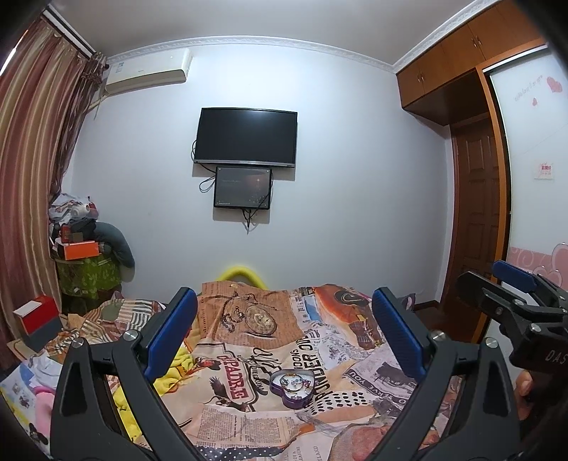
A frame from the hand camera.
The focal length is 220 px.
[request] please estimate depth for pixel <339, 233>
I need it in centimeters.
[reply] around 168.8 centimeters
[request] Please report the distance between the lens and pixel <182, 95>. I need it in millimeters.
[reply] around 1395 millimeters
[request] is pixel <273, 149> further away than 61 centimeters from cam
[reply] yes
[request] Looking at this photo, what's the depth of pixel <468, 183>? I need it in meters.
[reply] around 1.552 meters
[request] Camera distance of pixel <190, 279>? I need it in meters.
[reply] around 1.541 meters
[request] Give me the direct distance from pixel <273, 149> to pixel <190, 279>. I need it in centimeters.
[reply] around 116.5 centimeters
